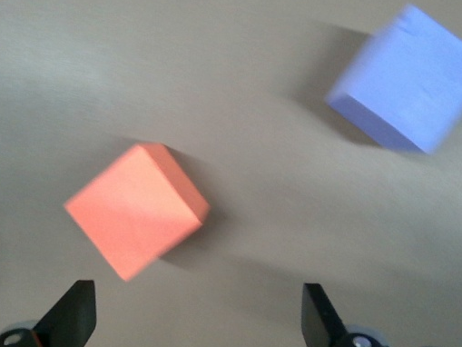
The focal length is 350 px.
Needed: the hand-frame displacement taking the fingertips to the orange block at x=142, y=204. 4cm left, 4cm up, 5cm forward
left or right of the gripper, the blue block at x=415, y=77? Right
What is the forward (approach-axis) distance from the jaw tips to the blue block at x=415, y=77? 4cm
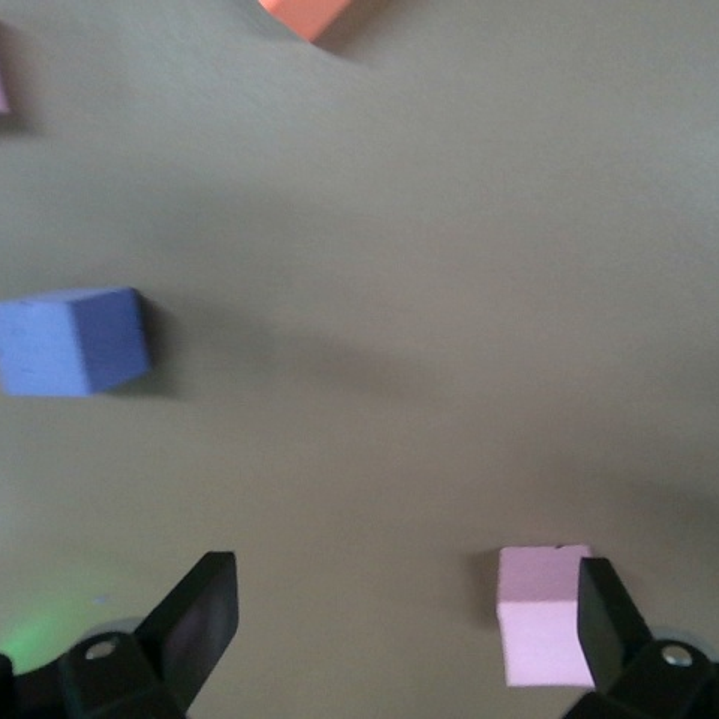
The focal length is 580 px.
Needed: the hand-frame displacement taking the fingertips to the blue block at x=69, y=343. 21cm left, 6cm up, 18cm forward
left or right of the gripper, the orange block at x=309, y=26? Left
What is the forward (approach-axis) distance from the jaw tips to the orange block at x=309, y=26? 17cm
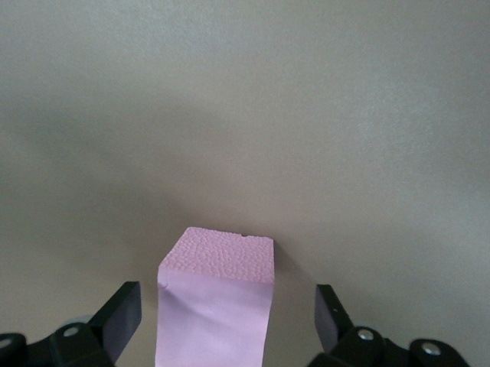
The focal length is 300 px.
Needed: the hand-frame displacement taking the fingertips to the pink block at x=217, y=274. 0cm left, 2cm up, 2cm back
